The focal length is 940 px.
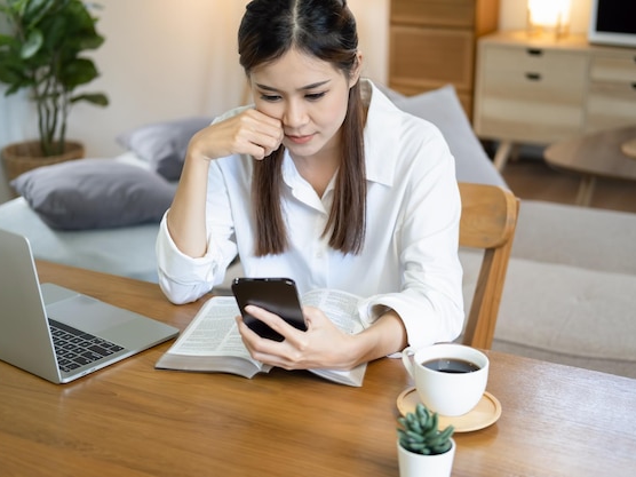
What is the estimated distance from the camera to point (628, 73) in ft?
15.2

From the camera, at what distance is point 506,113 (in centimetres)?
503

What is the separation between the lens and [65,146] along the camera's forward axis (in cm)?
412

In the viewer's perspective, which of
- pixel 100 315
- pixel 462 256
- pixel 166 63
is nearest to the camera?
pixel 100 315

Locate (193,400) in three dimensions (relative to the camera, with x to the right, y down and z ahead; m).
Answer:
(-0.17, 0.22, 1.27)

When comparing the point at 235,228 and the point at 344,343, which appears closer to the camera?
the point at 344,343

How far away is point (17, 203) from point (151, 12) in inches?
64.5

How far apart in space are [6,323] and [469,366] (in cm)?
66

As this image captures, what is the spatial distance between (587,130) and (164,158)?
238cm

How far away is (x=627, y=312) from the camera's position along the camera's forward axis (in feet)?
7.62

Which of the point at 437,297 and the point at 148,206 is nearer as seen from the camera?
the point at 437,297

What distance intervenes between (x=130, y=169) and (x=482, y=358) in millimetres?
2162

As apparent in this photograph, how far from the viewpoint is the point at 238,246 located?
1716 mm

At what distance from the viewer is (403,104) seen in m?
3.10

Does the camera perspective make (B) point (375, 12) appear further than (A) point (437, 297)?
Yes

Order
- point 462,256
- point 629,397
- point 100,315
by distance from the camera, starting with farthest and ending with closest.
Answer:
point 462,256, point 100,315, point 629,397

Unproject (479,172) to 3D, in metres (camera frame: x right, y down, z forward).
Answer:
(0.52, -0.21, 3.03)

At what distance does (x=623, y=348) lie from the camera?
218 cm

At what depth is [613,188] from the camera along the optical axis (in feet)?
15.8

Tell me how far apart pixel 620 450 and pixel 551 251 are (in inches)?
70.1

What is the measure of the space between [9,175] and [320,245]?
2686 millimetres

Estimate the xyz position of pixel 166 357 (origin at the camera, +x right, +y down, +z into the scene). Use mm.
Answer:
(-223, 175, 1380)

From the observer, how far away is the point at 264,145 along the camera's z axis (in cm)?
151
